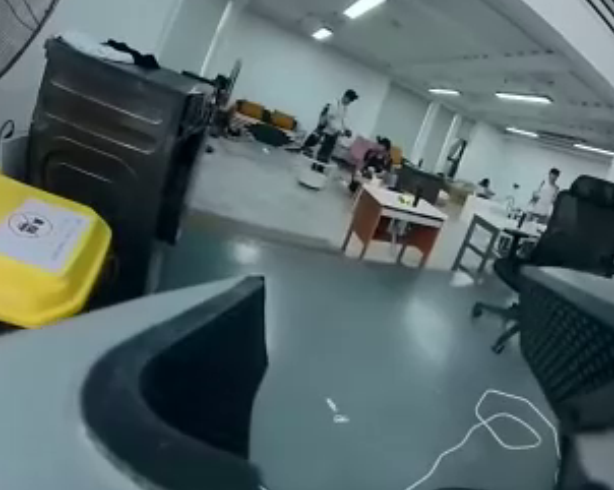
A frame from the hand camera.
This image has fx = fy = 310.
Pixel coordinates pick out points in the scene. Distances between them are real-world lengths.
(1) Pixel (x=484, y=336) from pixel (x=267, y=263), distance? Reply in plain English.
Solution: 4.5 feet or so.
(2) How far does pixel (x=371, y=407) sit from pixel (x=143, y=255)? Reply in plain English.
Solution: Around 3.1 feet, point to point.
(3) I want to know how far pixel (x=253, y=222) is from pixel (x=147, y=228). Reply in plain English.
Solution: I get 5.9 feet.
